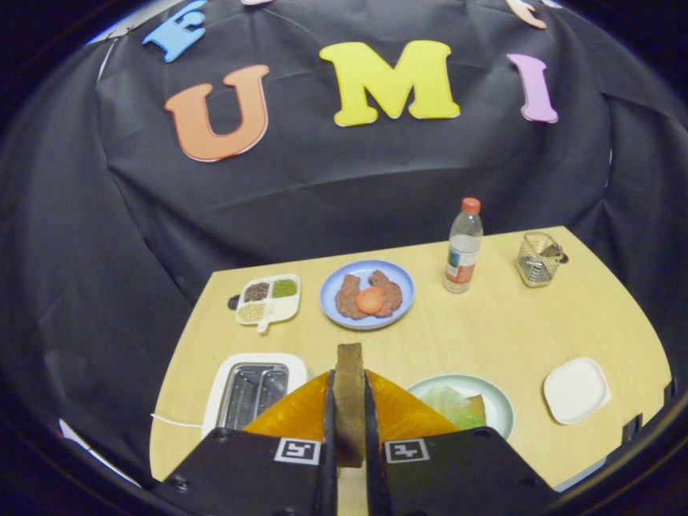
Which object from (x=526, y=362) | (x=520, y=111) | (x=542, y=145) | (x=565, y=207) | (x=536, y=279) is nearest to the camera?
(x=526, y=362)

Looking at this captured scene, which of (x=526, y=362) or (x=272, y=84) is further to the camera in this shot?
(x=272, y=84)

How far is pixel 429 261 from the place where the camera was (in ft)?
2.082

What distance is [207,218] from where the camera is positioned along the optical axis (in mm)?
696

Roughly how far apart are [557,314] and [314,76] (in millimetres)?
878

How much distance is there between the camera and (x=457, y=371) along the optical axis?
363 mm

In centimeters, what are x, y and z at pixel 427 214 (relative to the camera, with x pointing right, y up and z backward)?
(25.7, 15.6, -75.3)

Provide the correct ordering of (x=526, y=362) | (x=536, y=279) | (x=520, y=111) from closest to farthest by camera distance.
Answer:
(x=526, y=362) < (x=536, y=279) < (x=520, y=111)

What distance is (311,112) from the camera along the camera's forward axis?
568 millimetres

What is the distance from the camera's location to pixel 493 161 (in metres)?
0.633

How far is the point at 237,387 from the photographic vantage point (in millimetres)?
251

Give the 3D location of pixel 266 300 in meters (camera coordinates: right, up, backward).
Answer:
(-0.181, -0.113, -0.567)

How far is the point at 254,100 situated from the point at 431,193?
0.598m

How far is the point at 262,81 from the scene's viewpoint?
49.4 centimetres

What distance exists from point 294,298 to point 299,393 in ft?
1.530

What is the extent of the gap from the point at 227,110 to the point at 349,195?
0.465m

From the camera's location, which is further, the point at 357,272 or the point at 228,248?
the point at 228,248

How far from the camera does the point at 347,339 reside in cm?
47.1

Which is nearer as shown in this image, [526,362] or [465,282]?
[526,362]

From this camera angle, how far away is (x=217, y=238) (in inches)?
29.21

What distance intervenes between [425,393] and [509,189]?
752 millimetres

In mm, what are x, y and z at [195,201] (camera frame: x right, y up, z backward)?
(-449, 196, -660)

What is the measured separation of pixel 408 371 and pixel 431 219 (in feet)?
1.797
